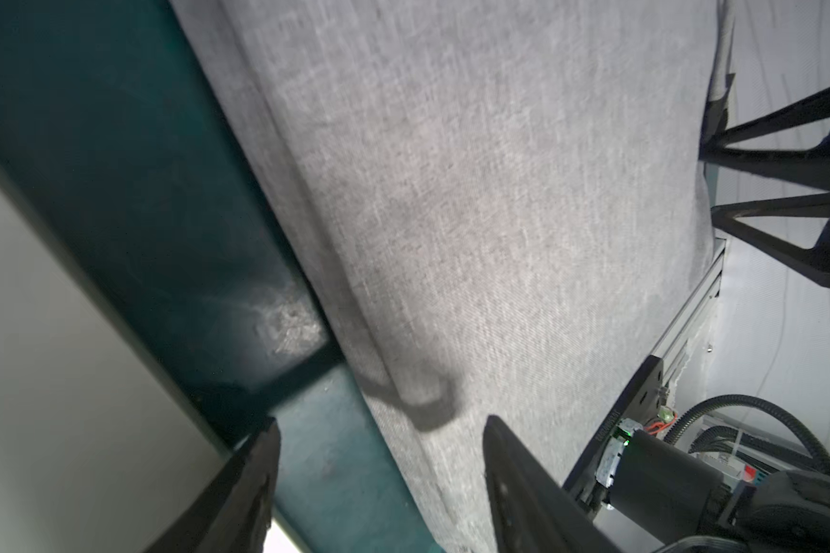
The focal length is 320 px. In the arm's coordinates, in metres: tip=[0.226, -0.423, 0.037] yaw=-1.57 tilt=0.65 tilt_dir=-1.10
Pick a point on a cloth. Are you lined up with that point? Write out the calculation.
Cloth: at (466, 128)
Where the gripper would land if it went straight down: (349, 405)
Offset right in the image: about 0.014 m
Offset up in the image: about 0.082 m
Image right, in the arm's axes = (cos(yaw), sin(yaw)) = (cos(-1.57), sin(-1.57)) = (0.001, -1.000)
Image up, in the arm's axes = (-sin(yaw), cos(yaw)) = (1.000, 0.001)
Move = offset right * image right + offset up * image up = 0.014 * (0.001, -1.000) + 0.082 * (1.000, 0.001) = (0.082, -0.014) m
Goal = tip + move = (0.226, -0.423) + (0.082, -0.014) = (0.308, -0.437) m
Length of the move = sqrt(0.082^2 + (-0.014)^2) = 0.083 m
Lined up (within 0.02 m)? 0.083 >= 0.02, so no
